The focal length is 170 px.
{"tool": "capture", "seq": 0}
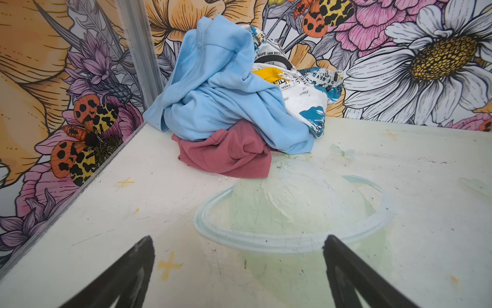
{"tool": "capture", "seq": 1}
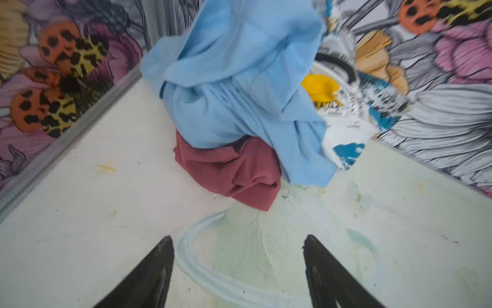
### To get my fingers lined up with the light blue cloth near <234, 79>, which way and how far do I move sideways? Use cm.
0.4 centimetres to the left

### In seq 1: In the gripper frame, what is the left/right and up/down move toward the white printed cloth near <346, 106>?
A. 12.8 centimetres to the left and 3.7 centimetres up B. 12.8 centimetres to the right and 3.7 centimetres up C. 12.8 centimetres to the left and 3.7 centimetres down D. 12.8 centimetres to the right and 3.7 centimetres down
B.

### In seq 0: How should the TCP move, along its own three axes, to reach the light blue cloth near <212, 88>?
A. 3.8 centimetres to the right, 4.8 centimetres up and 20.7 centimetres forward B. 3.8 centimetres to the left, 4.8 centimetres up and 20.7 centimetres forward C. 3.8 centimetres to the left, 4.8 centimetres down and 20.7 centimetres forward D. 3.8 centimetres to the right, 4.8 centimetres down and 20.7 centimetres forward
B.

